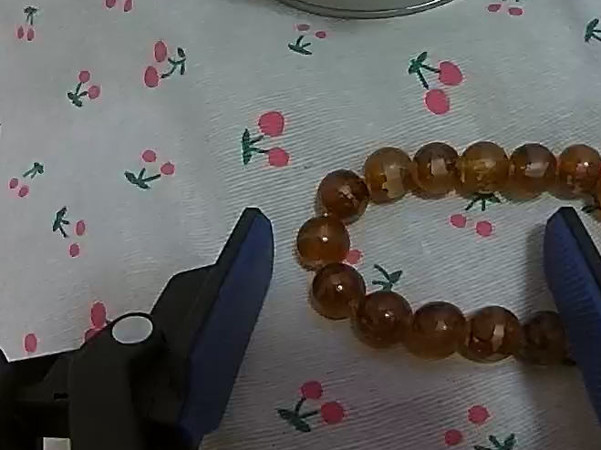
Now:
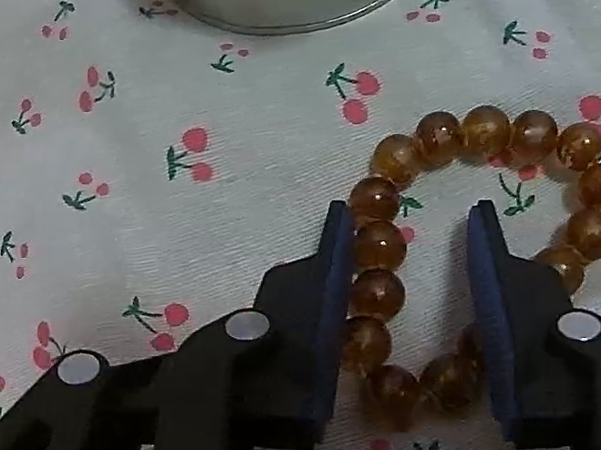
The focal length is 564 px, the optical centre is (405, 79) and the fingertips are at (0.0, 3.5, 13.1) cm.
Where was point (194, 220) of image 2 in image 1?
[265, 206]
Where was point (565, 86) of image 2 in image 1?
out of view
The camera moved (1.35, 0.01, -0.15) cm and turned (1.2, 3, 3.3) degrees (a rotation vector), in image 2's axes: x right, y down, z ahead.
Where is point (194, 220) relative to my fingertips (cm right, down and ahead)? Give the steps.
Same point in image 1: (265, 206)
Lens distortion: too large to triangulate
Depth ≈ 12.4 cm
Right of the camera ≈ -5.0 cm
Down from the camera ≈ 3.4 cm
Offset = (right, down, depth) - fingertips = (-5.0, 3.4, 12.4) - (0.0, 3.5, 13.1) = (-5.0, -0.1, -0.7) cm
Would closing now pinch that exact spot? maybe
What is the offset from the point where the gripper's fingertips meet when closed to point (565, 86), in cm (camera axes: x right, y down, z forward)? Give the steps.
Same point in image 1: out of view, so can't triangulate
Depth ≈ 14.3 cm
Right of the camera = (x - centre x) · depth / focal length = (565 - 405) · 14.3 / 564 = 4.1 cm
Down from the camera = (y - centre y) · depth / focal length = (86 - 79) · 14.3 / 564 = 0.2 cm
Offset = (right, down, depth) - fingertips = (4.1, 0.2, 14.3) - (0.0, 3.5, 13.1) = (4.1, -3.3, 1.2) cm
Would closing now pinch that exact spot? no
